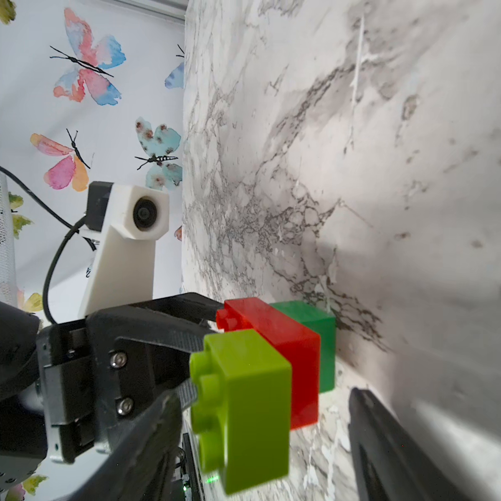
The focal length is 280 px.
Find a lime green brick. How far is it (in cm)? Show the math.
Location: (240, 373)
Edge pixels: (190, 413), (290, 410)
Size in the image = sqrt((290 - 190)**2 + (413 - 410)**2) = 100 px
Actual size ~ 3.0 cm
Distance = focal length * actual size / size in the image = 280 * 3.0 / 100 = 8.4 cm
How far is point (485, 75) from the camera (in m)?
0.07
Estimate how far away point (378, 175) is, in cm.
10.1
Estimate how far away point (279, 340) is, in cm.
10.1
